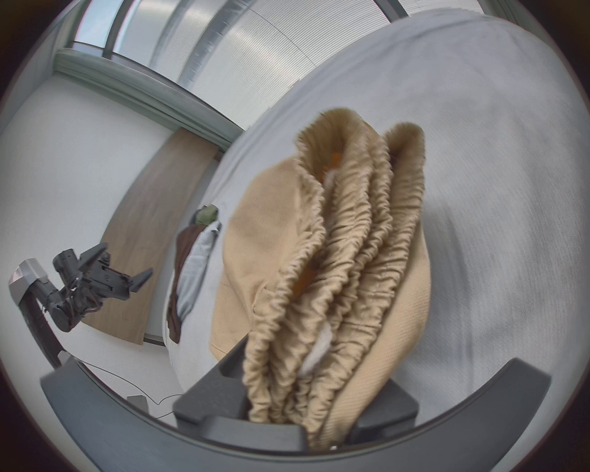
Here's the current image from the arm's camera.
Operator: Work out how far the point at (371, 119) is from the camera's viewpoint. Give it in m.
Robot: 0.151 m
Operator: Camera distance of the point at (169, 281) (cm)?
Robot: 74.5 cm
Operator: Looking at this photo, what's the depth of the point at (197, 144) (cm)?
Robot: 105.7 cm
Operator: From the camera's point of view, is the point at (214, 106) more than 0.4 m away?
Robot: yes
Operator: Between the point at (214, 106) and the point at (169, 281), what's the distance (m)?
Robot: 1.303 m
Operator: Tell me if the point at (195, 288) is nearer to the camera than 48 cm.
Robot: yes
